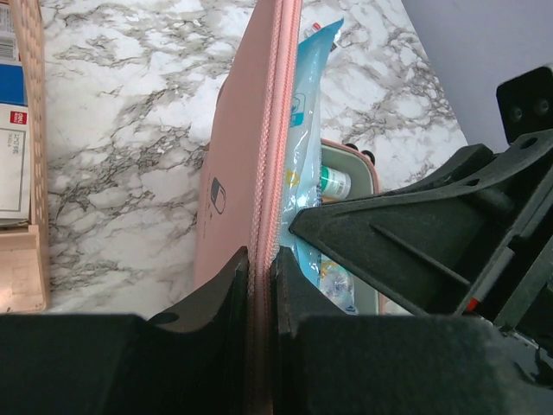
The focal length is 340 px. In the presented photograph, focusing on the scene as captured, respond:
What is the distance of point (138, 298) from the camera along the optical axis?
36.9 centimetres

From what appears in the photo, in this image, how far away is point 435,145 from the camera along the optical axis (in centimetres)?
69.3

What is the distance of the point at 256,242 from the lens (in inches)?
4.80

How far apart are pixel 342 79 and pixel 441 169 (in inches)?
17.96

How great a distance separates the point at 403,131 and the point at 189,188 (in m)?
0.438

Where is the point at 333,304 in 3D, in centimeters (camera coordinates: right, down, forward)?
(1.3, 2.2, 8.2)

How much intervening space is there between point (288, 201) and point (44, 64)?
1.230ft

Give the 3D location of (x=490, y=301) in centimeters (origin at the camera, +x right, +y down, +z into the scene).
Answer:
(9.5, 4.0, 15.1)

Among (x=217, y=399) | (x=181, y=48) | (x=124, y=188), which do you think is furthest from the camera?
(x=181, y=48)

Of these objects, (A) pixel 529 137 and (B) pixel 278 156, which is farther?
(A) pixel 529 137

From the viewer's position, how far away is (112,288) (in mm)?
359

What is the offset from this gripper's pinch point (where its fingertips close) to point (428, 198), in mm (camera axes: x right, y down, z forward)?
(73, -24, 0)

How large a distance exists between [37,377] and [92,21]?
0.493 meters

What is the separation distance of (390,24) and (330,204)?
70.6 centimetres

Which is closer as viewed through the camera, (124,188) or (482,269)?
(482,269)

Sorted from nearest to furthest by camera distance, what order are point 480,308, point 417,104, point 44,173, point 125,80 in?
point 480,308 → point 44,173 → point 125,80 → point 417,104

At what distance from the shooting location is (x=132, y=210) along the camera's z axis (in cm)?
38.5

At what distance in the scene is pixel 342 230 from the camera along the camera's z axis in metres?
0.151

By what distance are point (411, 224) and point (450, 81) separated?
2.468ft

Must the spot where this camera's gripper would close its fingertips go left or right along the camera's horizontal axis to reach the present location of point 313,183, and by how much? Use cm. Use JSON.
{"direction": "right", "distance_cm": 2.3}

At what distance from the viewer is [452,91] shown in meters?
0.765

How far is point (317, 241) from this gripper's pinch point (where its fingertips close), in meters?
0.025

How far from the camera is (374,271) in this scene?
153mm

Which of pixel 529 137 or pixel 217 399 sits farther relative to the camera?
pixel 529 137

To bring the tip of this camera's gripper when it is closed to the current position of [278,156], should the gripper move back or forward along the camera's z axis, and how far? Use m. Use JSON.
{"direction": "back", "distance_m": 0.020}

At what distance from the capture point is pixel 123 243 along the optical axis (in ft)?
1.224

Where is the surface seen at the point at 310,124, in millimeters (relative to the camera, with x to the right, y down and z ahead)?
(15, -42, 160)
